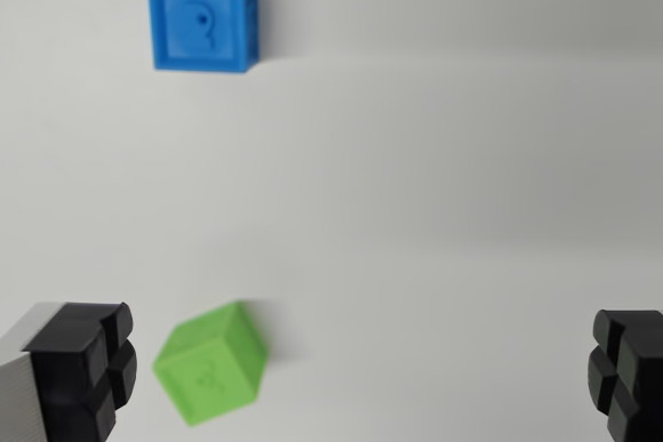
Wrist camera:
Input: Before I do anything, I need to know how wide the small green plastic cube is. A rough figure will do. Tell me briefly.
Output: Around 78 millimetres, I'd say.
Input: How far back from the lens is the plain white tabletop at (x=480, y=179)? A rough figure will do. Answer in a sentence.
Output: The camera is 422 millimetres from the plain white tabletop.
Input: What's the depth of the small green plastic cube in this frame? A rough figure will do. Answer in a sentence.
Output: It's about 399 millimetres away.
